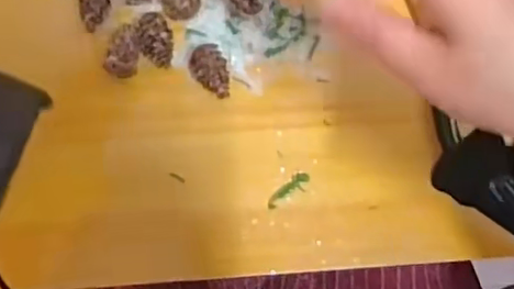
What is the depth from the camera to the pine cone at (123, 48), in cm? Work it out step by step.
Edge pixels: (128, 23), (118, 78)
Physical size parallel to the image plane ≈ 3.5 cm
Apparent size = √((128 − 118)² + (78 − 23)²) = 56 px
Focal length ≈ 650 px
Distance from the camera = focal length × physical size / apparent size = 650 × 3.5 / 56 = 40.6 cm
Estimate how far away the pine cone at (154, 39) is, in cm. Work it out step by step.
Edge pixels: (151, 11), (163, 68)
Physical size parallel to the image plane ≈ 3.7 cm
Apparent size = √((163 − 151)² + (68 − 11)²) = 58 px
Distance from the camera = focal length × physical size / apparent size = 650 × 3.7 / 58 = 41.5 cm
